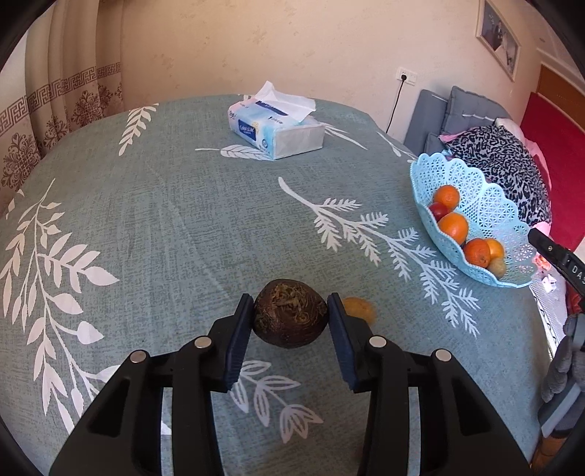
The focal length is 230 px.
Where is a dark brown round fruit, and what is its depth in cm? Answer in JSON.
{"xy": [291, 318], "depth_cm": 10.3}
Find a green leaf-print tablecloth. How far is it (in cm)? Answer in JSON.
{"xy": [164, 226], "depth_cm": 18.1}
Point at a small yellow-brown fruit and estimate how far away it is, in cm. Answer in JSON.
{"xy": [360, 310], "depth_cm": 13.5}
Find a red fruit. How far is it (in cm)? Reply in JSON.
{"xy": [437, 211], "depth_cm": 22.9}
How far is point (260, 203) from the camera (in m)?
0.22
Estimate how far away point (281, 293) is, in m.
0.11
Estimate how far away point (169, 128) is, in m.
0.30
